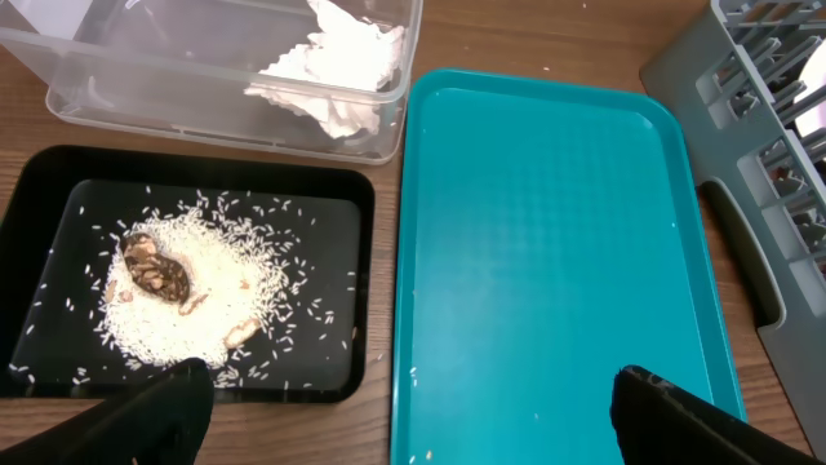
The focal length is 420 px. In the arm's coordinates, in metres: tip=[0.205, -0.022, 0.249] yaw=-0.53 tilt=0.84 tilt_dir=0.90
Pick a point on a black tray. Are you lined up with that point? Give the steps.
Black tray: at (338, 375)
Going straight down, the gripper lands at: (361, 394)
Error right in the image ~ -0.019 m
Error up in the image ~ 0.013 m
Image right, in the arm's axes = (cos(yaw), sin(yaw)) = (cos(-0.53), sin(-0.53)) = (0.863, -0.506)
Image up, in the arm's axes = (-sin(yaw), cos(yaw)) = (0.506, 0.863)
Move = error right * image right + error up * image up = -0.019 * (0.863, -0.506) + 0.013 * (0.506, 0.863) = (-0.010, 0.021) m
Goal = tip + move = (0.205, -0.022) + (-0.010, 0.021) = (0.195, -0.001) m
Length of the move = sqrt((-0.010)**2 + 0.021**2) = 0.023 m
Lined up (within 0.02 m)? 0.023 >= 0.02, so no
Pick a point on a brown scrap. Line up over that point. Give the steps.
Brown scrap: at (159, 274)
Going straight down, the gripper lands at: (361, 394)
Error right in the image ~ -0.157 m
Error up in the image ~ 0.082 m
Image right, in the arm's axes = (cos(yaw), sin(yaw)) = (cos(-0.53), sin(-0.53)) = (0.863, -0.506)
Image up, in the arm's axes = (-sin(yaw), cos(yaw)) = (0.506, 0.863)
Move = error right * image right + error up * image up = -0.157 * (0.863, -0.506) + 0.082 * (0.506, 0.863) = (-0.094, 0.150) m
Goal = tip + move = (0.205, -0.022) + (-0.094, 0.150) = (0.111, 0.128) m
Length of the move = sqrt((-0.094)**2 + 0.150**2) = 0.177 m
Already lined up (within 0.02 m)? 0.177 >= 0.02, so no
